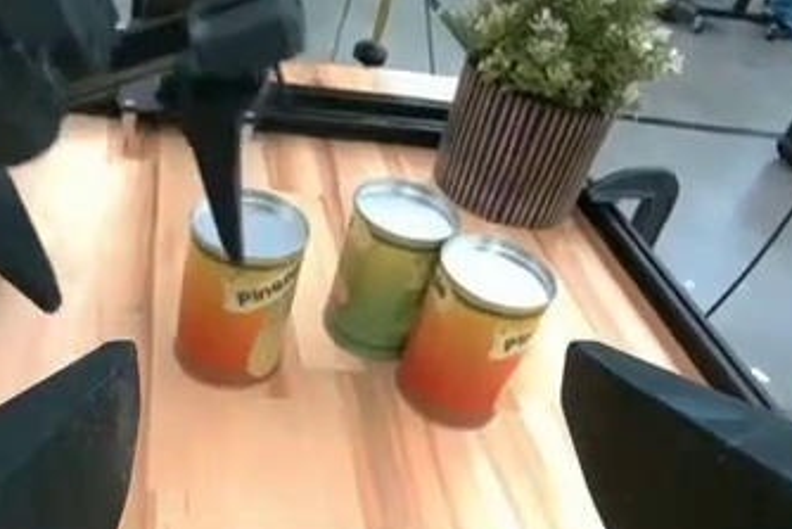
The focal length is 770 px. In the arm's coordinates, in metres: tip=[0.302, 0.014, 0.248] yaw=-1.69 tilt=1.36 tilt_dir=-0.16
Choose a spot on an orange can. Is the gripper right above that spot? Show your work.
Orange can: at (489, 300)
Where the gripper would land: below the image
Offset right in the image ≈ 0.124 m
Offset up in the image ≈ 0.244 m
Image right, in the arm's axes = (cos(yaw), sin(yaw)) = (cos(-1.69), sin(-1.69)) = (-0.119, -0.993)
Image up, in the arm's axes = (-sin(yaw), cos(yaw)) = (0.993, -0.119)
Move = offset right × image right + offset up × image up = 0.124 × (-0.119, -0.993) + 0.244 × (0.993, -0.119) = (0.228, -0.152) m
New position = tip + move = (0.302, 0.014) + (0.228, -0.152) = (0.530, -0.138) m
Distance to move = √(0.228² + (-0.152)²) = 0.274 m
Lined up (within 0.02 m)? 0.274 ≥ 0.02, so no
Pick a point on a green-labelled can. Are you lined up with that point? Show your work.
Green-labelled can: at (404, 221)
Where the gripper would land: below the image
Offset right in the image ≈ 0.085 m
Offset up in the image ≈ 0.309 m
Image right, in the arm's axes = (cos(yaw), sin(yaw)) = (cos(-1.69), sin(-1.69)) = (-0.119, -0.993)
Image up, in the arm's axes = (-sin(yaw), cos(yaw)) = (0.993, -0.119)
Move = offset right × image right + offset up × image up = 0.085 × (-0.119, -0.993) + 0.309 × (0.993, -0.119) = (0.297, -0.121) m
New position = tip + move = (0.302, 0.014) + (0.297, -0.121) = (0.599, -0.107) m
Distance to move = √(0.297² + (-0.121)²) = 0.321 m
Lined up (within 0.02 m)? 0.321 ≥ 0.02, so no
